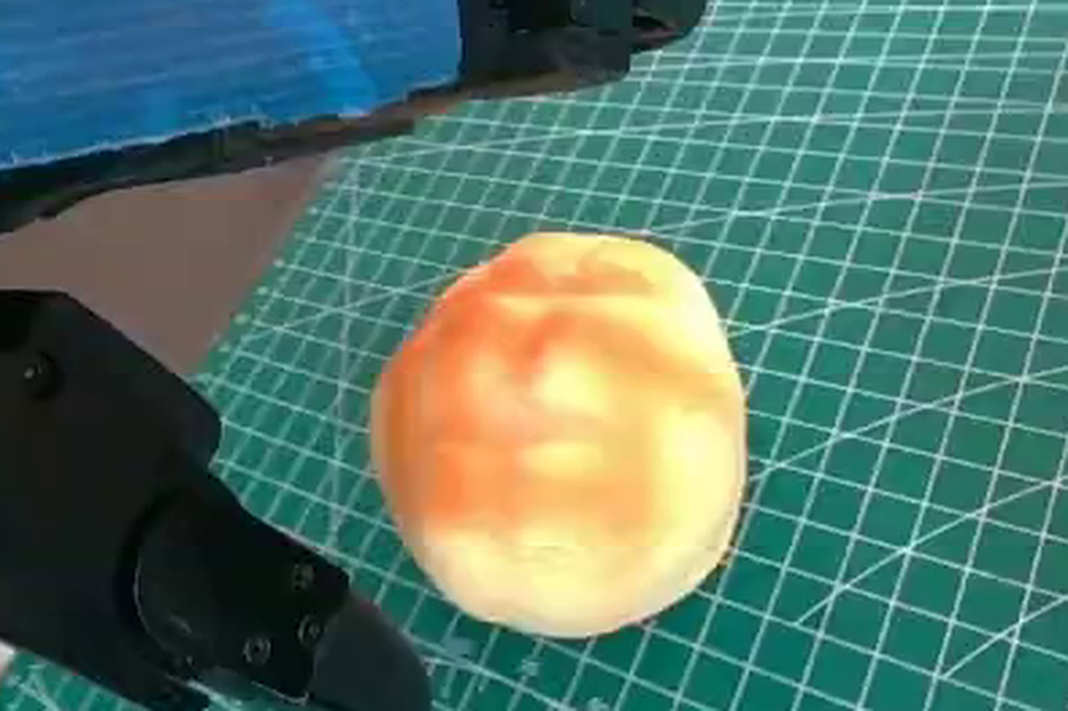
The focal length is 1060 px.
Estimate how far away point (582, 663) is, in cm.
20.2
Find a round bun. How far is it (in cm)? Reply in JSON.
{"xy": [558, 433], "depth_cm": 18.0}
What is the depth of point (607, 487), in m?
0.178
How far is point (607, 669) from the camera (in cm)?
19.9
